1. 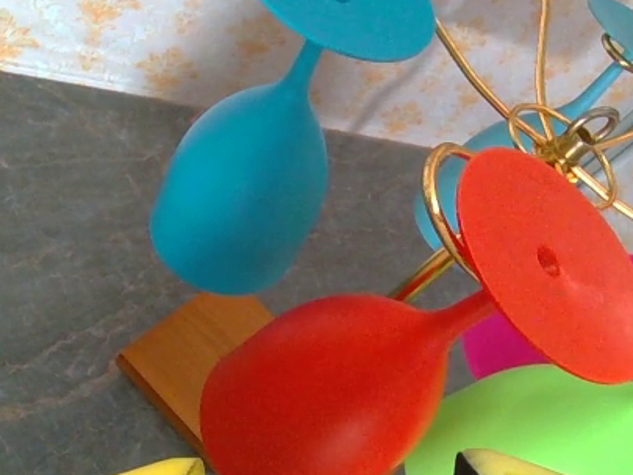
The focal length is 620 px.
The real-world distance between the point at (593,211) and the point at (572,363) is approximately 6.7 centimetres.
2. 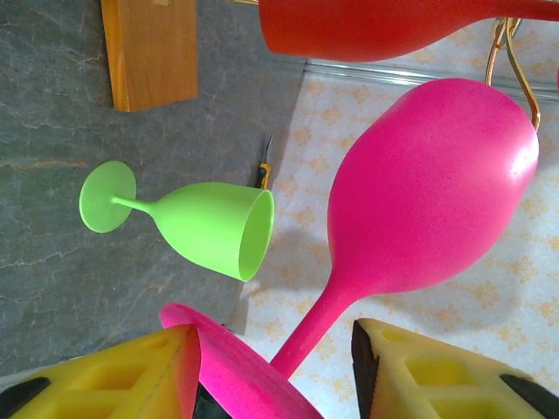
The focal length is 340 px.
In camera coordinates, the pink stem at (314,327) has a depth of 11.6 centimetres.
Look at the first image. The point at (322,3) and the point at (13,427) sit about 33.8 centimetres from each other.
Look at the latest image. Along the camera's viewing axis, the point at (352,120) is 89.6 centimetres out.
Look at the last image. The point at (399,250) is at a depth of 13.2 centimetres.
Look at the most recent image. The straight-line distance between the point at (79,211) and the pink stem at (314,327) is 28.7 centimetres.
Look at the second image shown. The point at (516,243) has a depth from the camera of 75.1 centimetres.
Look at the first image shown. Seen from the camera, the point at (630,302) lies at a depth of 17.9 centimetres.
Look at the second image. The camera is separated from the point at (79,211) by 32.1 centimetres.
